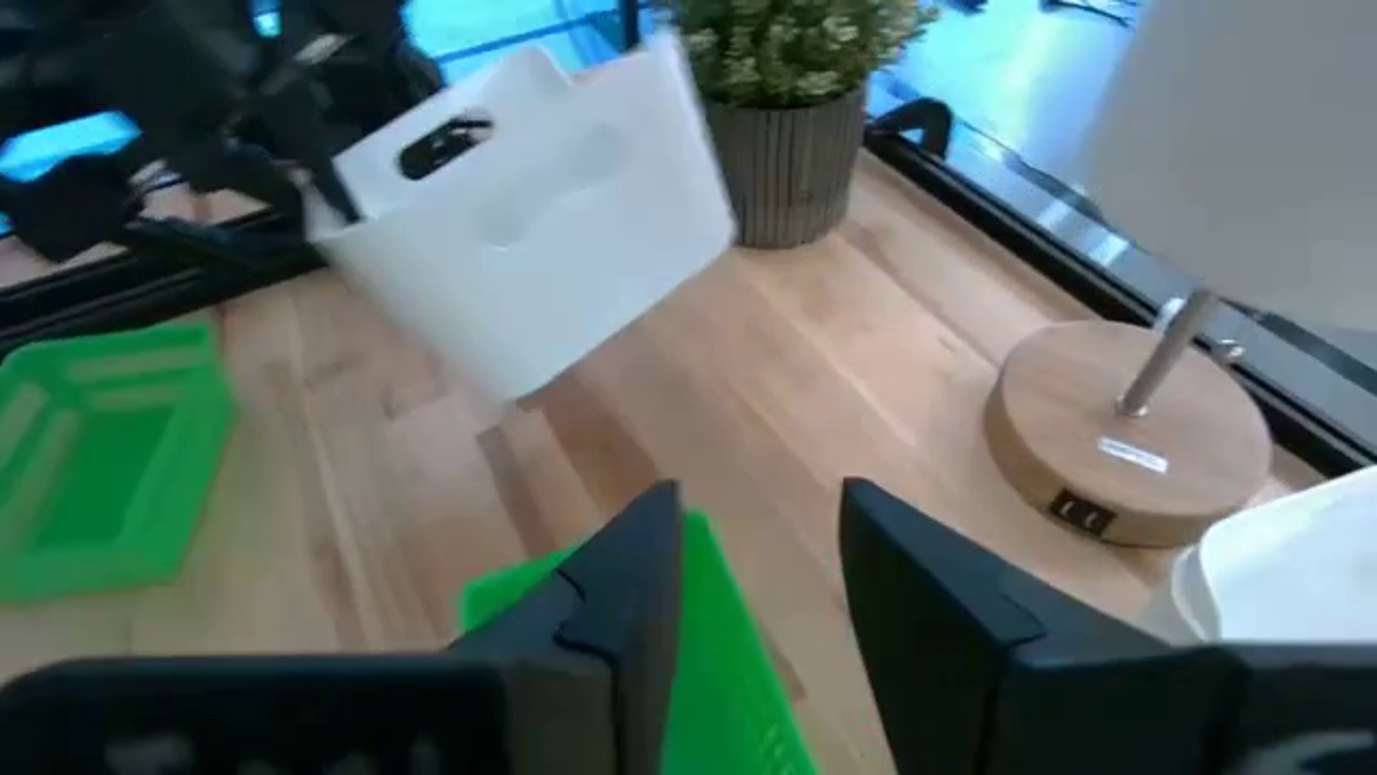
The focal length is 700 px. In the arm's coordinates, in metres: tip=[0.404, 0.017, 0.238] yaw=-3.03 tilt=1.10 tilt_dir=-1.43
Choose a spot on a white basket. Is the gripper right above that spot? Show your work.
White basket: at (513, 255)
Going straight down, the gripper lands: below the image
Offset right in the image ≈ -0.078 m
Offset up in the image ≈ 0.134 m
Image right, in the arm's axes = (cos(yaw), sin(yaw)) = (cos(-3.03), sin(-3.03)) = (-0.994, -0.111)
Image up, in the arm's axes = (-sin(yaw), cos(yaw)) = (0.111, -0.994)
Move = offset right × image right + offset up × image up = -0.078 × (-0.994, -0.111) + 0.134 × (0.111, -0.994) = (0.092, -0.125) m
New position = tip + move = (0.404, 0.017) + (0.092, -0.125) = (0.496, -0.108) m
Distance to move = √(0.092² + (-0.125)²) = 0.155 m
Lined up (within 0.02 m)? 0.155 ≥ 0.02, so no
